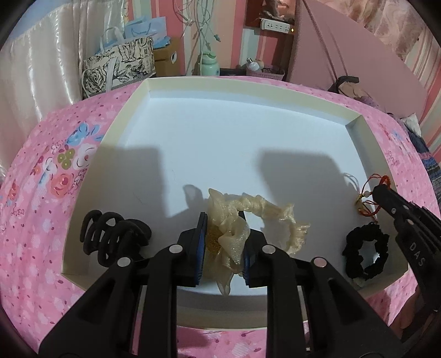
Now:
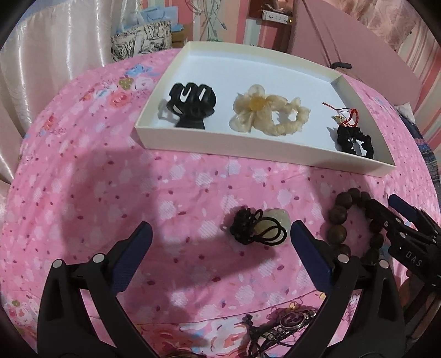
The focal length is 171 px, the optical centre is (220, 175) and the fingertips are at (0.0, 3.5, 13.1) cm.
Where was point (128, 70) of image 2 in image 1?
[70, 136]
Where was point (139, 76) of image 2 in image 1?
[82, 143]
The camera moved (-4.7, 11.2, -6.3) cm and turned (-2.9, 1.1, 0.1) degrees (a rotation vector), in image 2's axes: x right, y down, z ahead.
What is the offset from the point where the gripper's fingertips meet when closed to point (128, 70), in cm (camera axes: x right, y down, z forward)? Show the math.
Same point in image 1: (70, 136)
Lens distortion: too large to triangulate
Estimated depth ≈ 20.6 cm
Right of the camera ≈ -14.7 cm
Down from the camera ≈ -16.8 cm
Offset = (right, down, depth) - fingertips = (-14.7, -16.8, 20.6) - (0.0, 3.5, 13.1) = (-14.7, -20.3, 7.5) cm
Between the fingers? no
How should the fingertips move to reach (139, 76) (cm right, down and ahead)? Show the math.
Same point in image 1: (82, 143)
Lens distortion: too large to triangulate
Estimated depth ≈ 21.6 cm
Right of the camera ≈ -12.8 cm
Down from the camera ≈ -15.8 cm
Offset = (right, down, depth) - fingertips = (-12.8, -15.8, 21.6) - (0.0, 3.5, 13.1) = (-12.8, -19.3, 8.5) cm
Between the fingers? no
